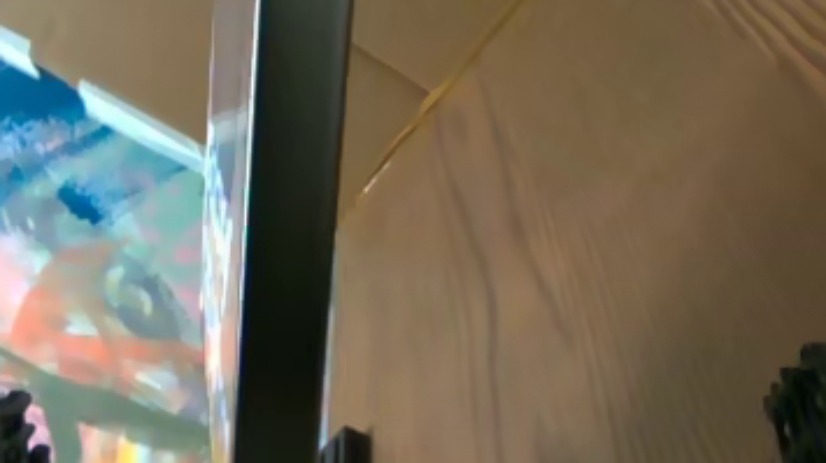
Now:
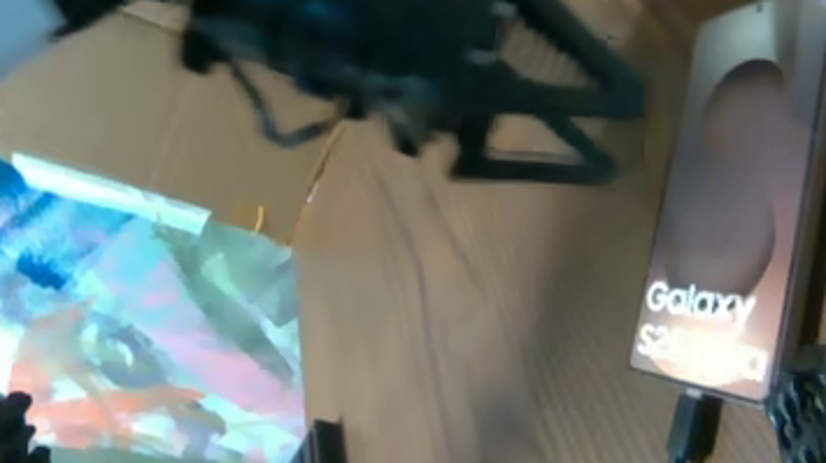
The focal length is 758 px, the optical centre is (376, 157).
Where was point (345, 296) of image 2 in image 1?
[395, 302]
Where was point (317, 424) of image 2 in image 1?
[345, 432]
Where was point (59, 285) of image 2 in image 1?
[96, 220]
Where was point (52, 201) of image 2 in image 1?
[108, 135]
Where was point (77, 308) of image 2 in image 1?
[109, 247]
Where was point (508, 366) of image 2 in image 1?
[591, 434]
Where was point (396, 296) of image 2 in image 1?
[458, 319]
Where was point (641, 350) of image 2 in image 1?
out of view
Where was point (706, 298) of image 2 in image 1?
out of view
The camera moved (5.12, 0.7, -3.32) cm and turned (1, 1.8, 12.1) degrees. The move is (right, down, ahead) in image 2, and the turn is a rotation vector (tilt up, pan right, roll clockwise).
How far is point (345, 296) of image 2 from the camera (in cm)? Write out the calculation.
Same point in image 1: (395, 302)
Lens distortion: small
With the camera's turn undone = (395, 302) rotated by (-1, -1.8, -12.1) degrees = (403, 311)
Parallax in x = 403 − 345 = 58 px
Pixels from centre = 403 − 376 = 27 px
Depth = (focal length × move right − pixels from centre × move ahead) ÷ parallax = (758 × 5.12 − 27 × (-3.32)) ÷ 58 = (3880.96 − (-89.64)) ÷ 58 = 3970.6 ÷ 58 = 68.5 cm
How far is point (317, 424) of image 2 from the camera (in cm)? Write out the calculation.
Same point in image 1: (345, 432)
Lens distortion: small
With the camera's turn undone = (345, 432) rotated by (-1, -1.8, -12.1) degrees = (381, 450)
Parallax in x = 381 − 317 = 64 px
Pixels from centre = 381 − 376 = 5 px
Depth = (focal length × move right − pixels from centre × move ahead) ÷ parallax = (758 × 5.12 − 5 × (-3.32)) ÷ 64 = (3880.96 − (-16.6)) ÷ 64 = 3897.56 ÷ 64 = 60.9 cm
